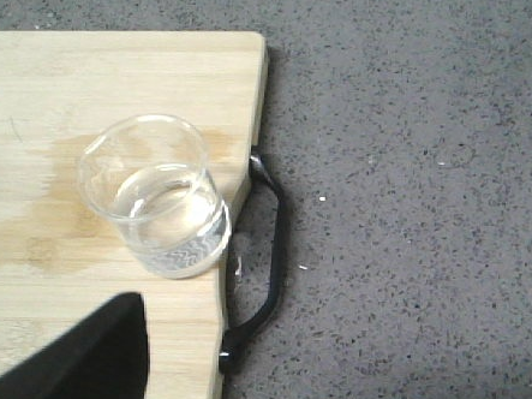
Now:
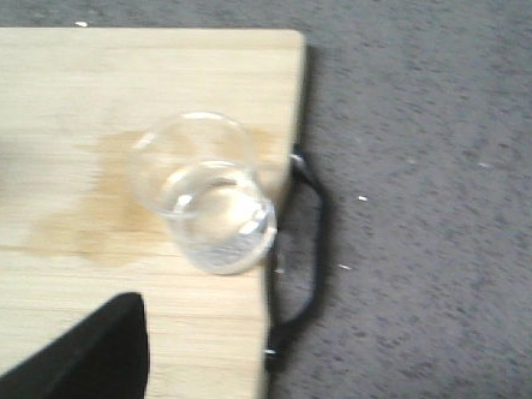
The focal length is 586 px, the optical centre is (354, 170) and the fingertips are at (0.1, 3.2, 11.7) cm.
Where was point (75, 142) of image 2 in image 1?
[27, 147]
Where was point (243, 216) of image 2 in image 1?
[197, 220]
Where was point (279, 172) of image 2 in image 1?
[236, 174]
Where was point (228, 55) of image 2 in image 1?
[187, 58]
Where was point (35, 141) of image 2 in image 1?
out of view
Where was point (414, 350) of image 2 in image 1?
[371, 347]
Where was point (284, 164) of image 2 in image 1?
[241, 166]
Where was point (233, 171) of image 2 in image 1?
[189, 174]
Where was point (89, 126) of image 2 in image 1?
[42, 131]
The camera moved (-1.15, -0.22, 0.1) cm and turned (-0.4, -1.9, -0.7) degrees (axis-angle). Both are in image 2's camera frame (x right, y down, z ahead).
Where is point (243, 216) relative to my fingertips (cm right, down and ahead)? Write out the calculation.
Same point in image 1: (197, 220)
Lens distortion: small
Corrected for the turn = (197, 220) rotated by (0.4, 1.9, 0.7) degrees = (217, 214)
Disparity in x = 217 - 243 = -26 px
Pixels from centre = 217 - 354 = -137 px
Depth = (focal length * move right - pixels from centre * move ahead) / disparity = (586 * (-1.15) - (-137) * 0.1) / (-26) = (-673.9 - (-13.7)) / (-26) = -660.2 / (-26) = 25.4 cm
Right of the camera = (x - centre x) * depth / focal length = (243 - 354) * 25.4 / 586 = -4.8 cm
Down from the camera = (y - centre y) * depth / focal length = (216 - 170) * 25.4 / 586 = 2.0 cm
Offset = (right, down, depth) - fingertips = (-4.8, 2.0, 25.4) - (0.1, 3.2, 11.7) = (-4.9, -1.2, 13.7) cm
Is that point where the fingertips would close? no
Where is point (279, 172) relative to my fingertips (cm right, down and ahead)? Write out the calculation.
Same point in image 1: (236, 174)
Lens distortion: small
Corrected for the turn = (236, 174) rotated by (0.4, 1.9, 0.7) degrees = (256, 169)
Disparity in x = 256 - 279 = -23 px
Pixels from centre = 256 - 354 = -98 px
Depth = (focal length * move right - pixels from centre * move ahead) / disparity = (586 * (-1.15) - (-98) * 0.1) / (-23) = (-673.9 - (-9.8)) / (-23) = -664.1 / (-23) = 28.9 cm
Right of the camera = (x - centre x) * depth / focal length = (279 - 354) * 28.9 / 586 = -3.7 cm
Down from the camera = (y - centre y) * depth / focal length = (172 - 170) * 28.9 / 586 = 0.1 cm
Offset = (right, down, depth) - fingertips = (-3.7, 0.1, 28.9) - (0.1, 3.2, 11.7) = (-3.8, -3.1, 17.2) cm
Is that point where the fingertips would close? no
